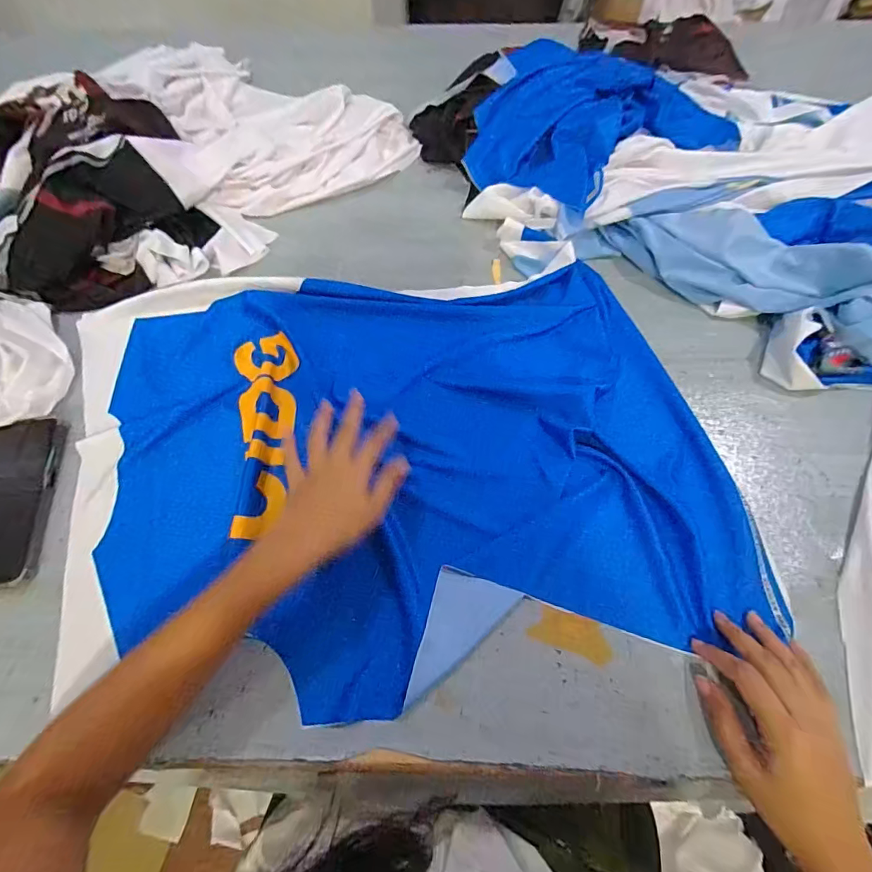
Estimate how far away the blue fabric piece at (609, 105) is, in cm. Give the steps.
Edge pixels: (496, 91), (735, 148)
Physical size ≈ 35.2 cm
Size in pixels = √((735 - 496)² + (148 - 91)²) = 246 px
Focal length ≈ 450 px
Depth = focal length × physical size / size in pixels = 450 × 35.2 / 246 = 64.4 cm
